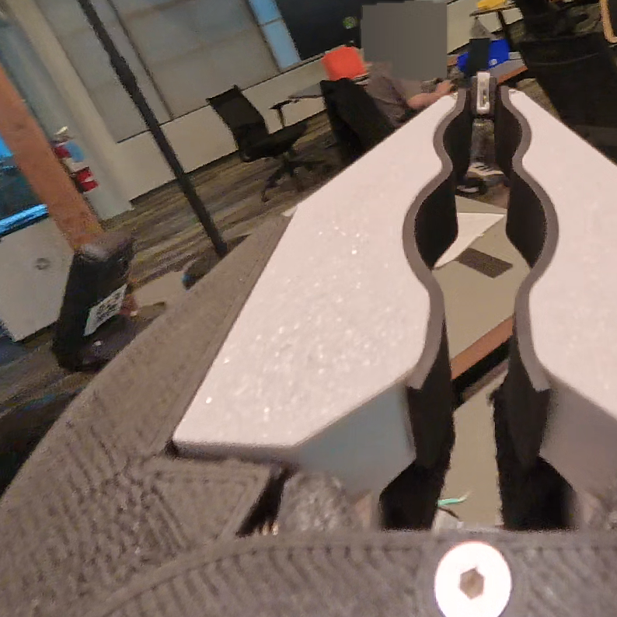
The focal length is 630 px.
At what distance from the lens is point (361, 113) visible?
10.783 feet

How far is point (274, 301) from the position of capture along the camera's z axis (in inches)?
3.36

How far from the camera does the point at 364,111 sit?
3.283 meters

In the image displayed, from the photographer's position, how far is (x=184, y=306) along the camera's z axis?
8.8 centimetres

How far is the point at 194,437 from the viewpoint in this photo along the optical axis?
0.244 ft

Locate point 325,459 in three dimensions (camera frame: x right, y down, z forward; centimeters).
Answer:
(0.3, 1.4, 7.1)

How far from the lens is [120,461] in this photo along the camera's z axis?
7.4 cm

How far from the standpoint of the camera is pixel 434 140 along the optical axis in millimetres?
106

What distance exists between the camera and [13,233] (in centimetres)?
503.1

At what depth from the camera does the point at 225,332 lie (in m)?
0.084
